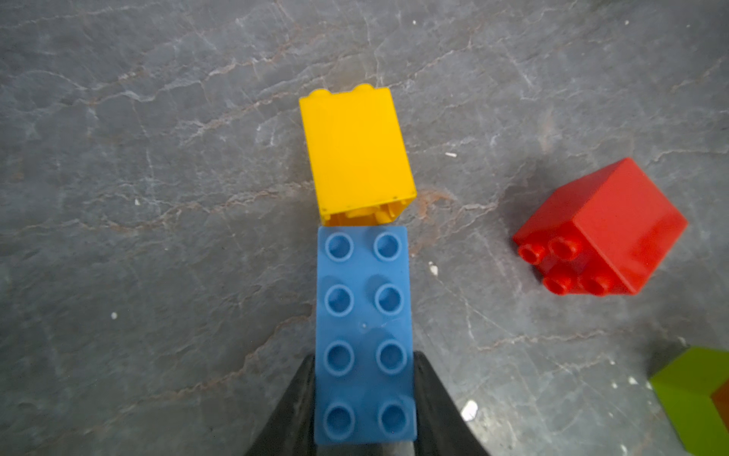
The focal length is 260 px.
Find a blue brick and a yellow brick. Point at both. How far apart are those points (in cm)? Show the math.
Blue brick: at (363, 315), depth ≈ 8.2 cm
Yellow brick: at (355, 153), depth ≈ 8.3 cm
Offset in the image plane ≈ 4.9 cm
Depth offset = 8.3 - 8.2 = 0.1 cm
Distance = √(offset in the image plane² + depth offset²) = √(4.9² + 0.1²) = 4.9 cm
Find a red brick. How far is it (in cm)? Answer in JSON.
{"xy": [600, 229], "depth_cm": 9.0}
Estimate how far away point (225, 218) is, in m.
0.104
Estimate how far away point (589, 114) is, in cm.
13.9
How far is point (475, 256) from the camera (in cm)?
11.5
